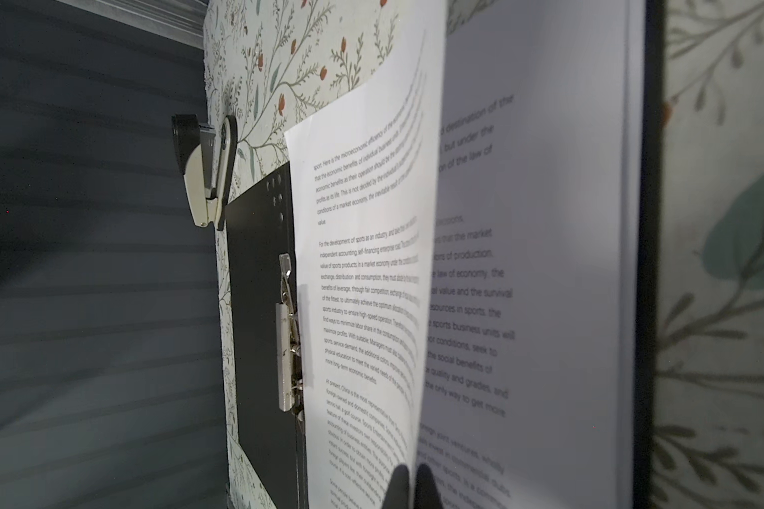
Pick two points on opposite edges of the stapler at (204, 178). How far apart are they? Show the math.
Physical size ≈ 13.7 cm
Edges: (204, 123), (204, 226)
Size in pixels = 226 - 123 = 103 px
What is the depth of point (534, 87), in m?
0.101
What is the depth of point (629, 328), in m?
0.085
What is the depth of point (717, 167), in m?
0.072
